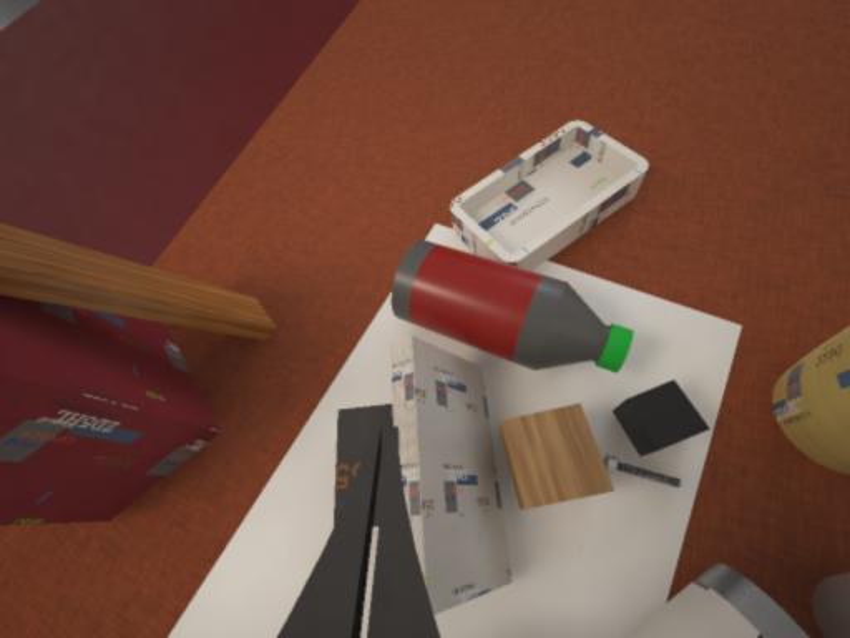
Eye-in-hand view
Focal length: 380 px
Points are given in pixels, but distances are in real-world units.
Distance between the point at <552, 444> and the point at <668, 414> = 3in
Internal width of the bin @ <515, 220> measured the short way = 3in
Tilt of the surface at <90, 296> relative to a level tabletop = 90 degrees
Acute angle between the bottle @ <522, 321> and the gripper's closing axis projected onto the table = 26 degrees
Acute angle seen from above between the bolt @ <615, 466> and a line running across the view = 18 degrees
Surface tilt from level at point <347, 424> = 0 degrees
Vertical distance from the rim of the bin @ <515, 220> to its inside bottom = 1in
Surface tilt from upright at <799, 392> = 7 degrees
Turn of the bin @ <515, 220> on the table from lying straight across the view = 35 degrees
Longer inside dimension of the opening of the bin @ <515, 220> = 5in
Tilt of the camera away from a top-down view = 28 degrees
